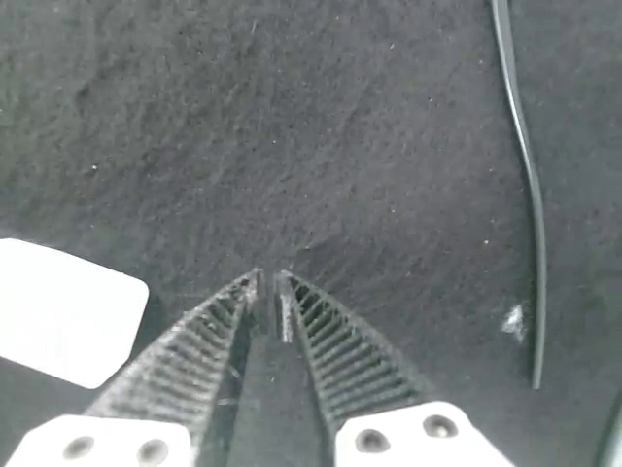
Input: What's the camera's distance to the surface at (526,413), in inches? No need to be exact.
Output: 6 inches
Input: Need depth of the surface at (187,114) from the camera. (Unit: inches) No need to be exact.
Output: 5 inches
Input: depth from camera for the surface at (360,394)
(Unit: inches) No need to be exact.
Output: 3 inches
